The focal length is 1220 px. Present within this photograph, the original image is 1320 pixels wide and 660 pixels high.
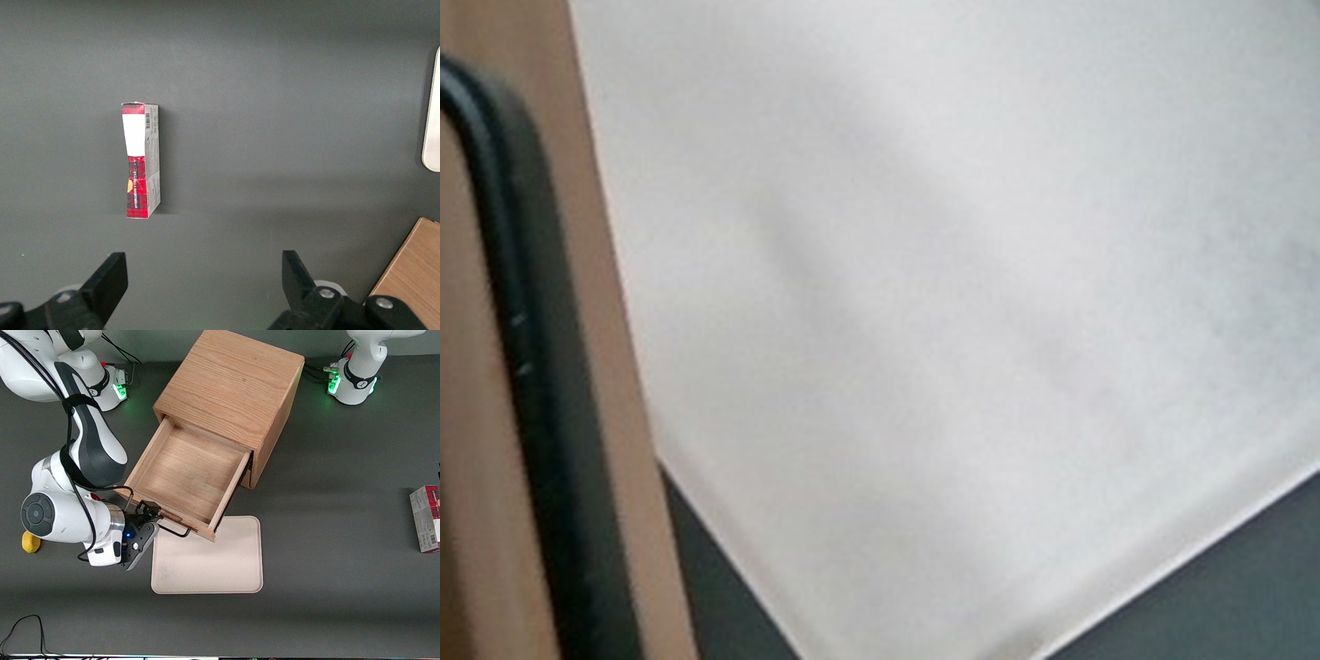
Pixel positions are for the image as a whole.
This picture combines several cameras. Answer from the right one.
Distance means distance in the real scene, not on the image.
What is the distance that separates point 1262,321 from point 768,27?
0.191m

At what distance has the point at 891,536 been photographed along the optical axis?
41.8 cm

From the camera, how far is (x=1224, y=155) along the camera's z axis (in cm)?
38.6

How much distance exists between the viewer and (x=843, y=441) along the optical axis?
0.420 m

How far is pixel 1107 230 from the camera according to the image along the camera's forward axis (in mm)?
396

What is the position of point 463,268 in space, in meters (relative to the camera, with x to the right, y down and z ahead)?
(-0.072, -0.011, 0.205)

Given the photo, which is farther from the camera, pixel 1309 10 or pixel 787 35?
pixel 787 35

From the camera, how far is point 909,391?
41.4cm

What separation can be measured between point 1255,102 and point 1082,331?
9.0cm

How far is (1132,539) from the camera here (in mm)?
401

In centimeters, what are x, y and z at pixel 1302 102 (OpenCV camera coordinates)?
(13.0, -7.1, 38.0)

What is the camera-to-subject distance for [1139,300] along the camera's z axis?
0.395m

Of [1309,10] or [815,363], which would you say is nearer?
[1309,10]

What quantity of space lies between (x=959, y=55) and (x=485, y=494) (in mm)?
254

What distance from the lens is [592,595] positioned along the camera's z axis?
14.7 centimetres

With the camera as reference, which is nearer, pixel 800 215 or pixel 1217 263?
pixel 1217 263

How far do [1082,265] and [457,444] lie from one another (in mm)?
249

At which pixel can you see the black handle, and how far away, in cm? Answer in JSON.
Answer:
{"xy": [560, 532], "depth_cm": 14.6}
